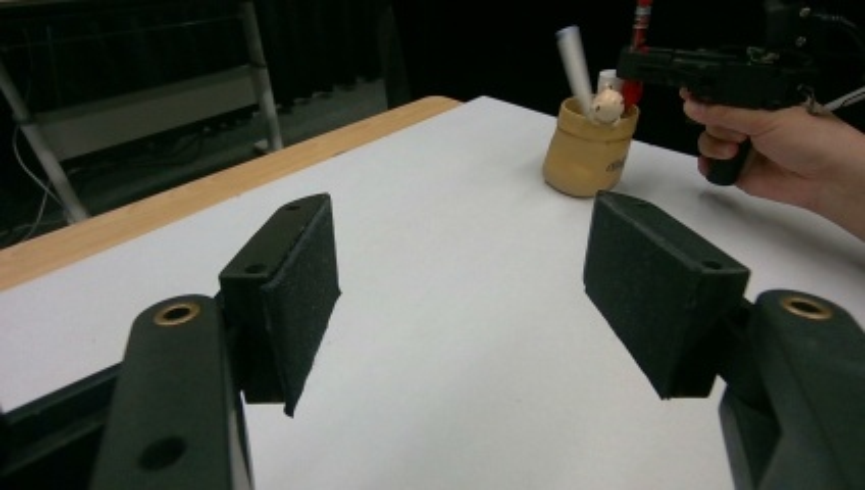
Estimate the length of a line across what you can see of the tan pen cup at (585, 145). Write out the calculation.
True size ~ 7.1 cm
Edge pixels: (553, 136), (626, 158)
Size in pixels = sqrt((626 - 553)**2 + (158 - 136)**2) = 76 px
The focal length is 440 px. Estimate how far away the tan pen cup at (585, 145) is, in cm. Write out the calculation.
Distance = focal length * true size / size in pixels = 440 * 7.1 / 76 = 41.1 cm
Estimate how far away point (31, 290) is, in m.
0.320
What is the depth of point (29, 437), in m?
0.061
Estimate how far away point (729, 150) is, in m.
0.376
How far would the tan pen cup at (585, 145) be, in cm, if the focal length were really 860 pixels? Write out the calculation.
Distance = focal length * true size / size in pixels = 860 * 7.1 / 76 = 80.3 cm
